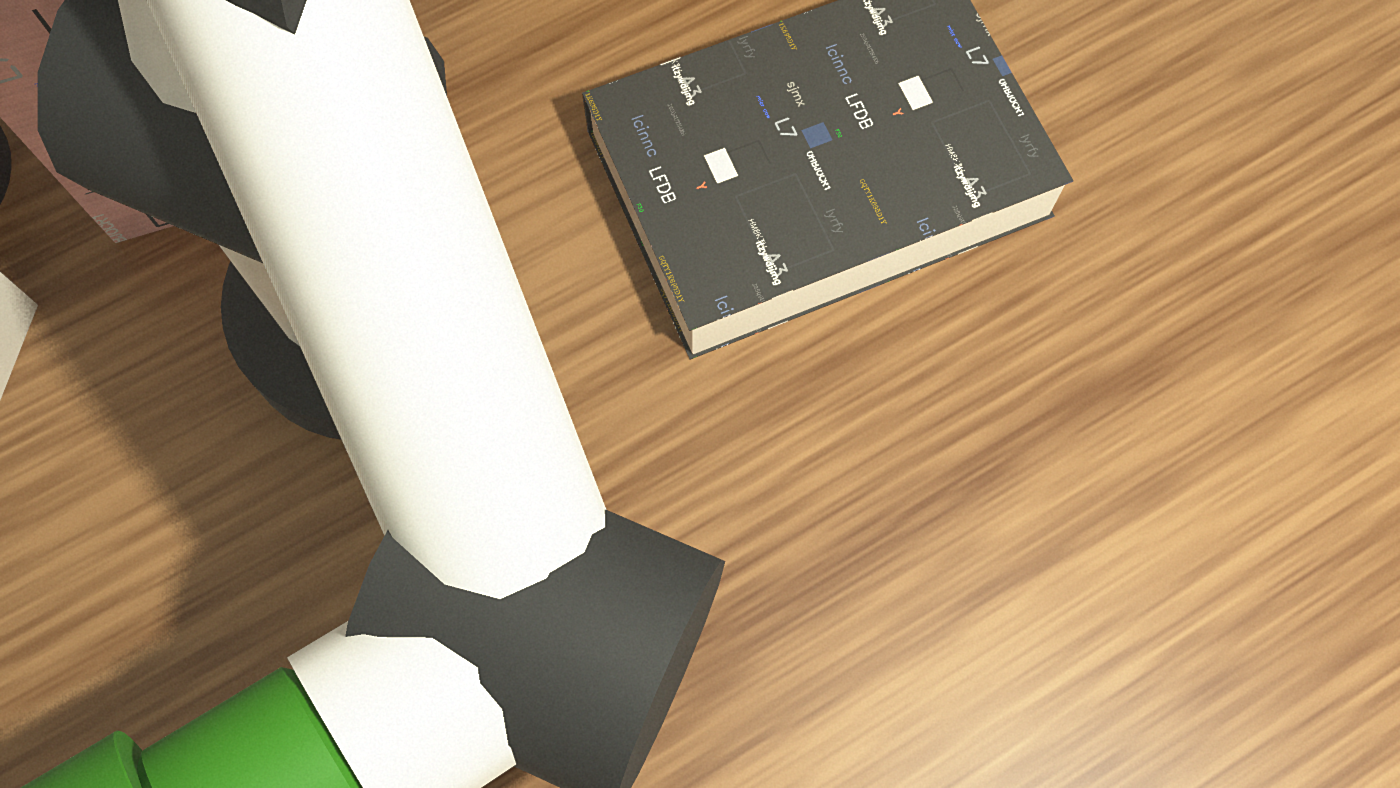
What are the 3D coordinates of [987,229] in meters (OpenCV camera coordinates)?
(0.125, -0.072, 0.603)

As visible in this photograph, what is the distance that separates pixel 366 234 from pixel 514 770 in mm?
256

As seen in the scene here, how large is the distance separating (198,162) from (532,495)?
0.451ft

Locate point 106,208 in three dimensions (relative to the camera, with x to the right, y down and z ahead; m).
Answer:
(-0.251, -0.079, 0.586)

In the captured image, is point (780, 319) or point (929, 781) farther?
point (780, 319)

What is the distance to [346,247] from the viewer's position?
367 millimetres

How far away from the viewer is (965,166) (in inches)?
23.18

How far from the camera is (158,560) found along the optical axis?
1.857 ft

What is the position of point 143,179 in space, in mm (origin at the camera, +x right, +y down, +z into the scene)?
(-166, -64, 413)

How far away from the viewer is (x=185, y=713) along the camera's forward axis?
1.790ft

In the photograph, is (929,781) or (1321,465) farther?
(1321,465)

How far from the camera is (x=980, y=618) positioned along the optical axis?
0.559 m

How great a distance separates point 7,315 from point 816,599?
0.358m

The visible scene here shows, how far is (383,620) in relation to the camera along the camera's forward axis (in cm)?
40.4

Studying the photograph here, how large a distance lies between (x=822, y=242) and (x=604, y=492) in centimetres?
13.8

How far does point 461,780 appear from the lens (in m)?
0.404

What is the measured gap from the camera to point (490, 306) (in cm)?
38.8

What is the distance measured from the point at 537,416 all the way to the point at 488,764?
4.11 inches

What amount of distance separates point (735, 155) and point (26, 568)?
33.9 centimetres

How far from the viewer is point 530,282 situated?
608mm
